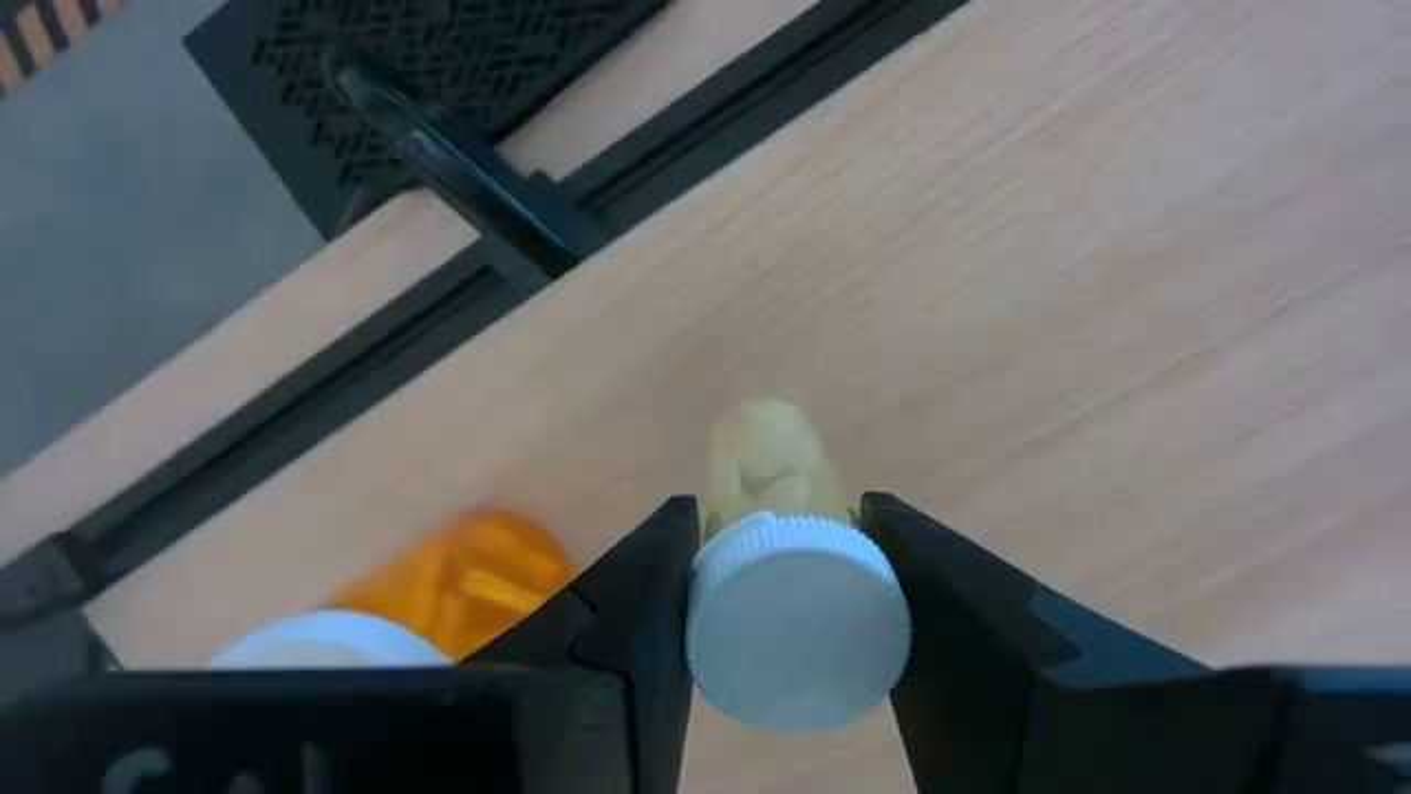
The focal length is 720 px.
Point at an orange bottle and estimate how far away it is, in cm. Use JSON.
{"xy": [488, 570], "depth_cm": 15.3}
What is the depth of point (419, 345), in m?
0.19
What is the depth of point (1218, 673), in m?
0.04
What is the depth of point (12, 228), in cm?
115.9
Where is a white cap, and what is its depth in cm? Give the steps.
Location: (801, 616)
Opposite edges: (690, 613), (909, 635)
Size in the image = sqrt((909 - 690)^2 + (635 - 613)^2) = 220 px
Actual size: about 2.4 cm
Distance = focal length * actual size / size in the image = 720 * 2.4 / 220 = 7.9 cm
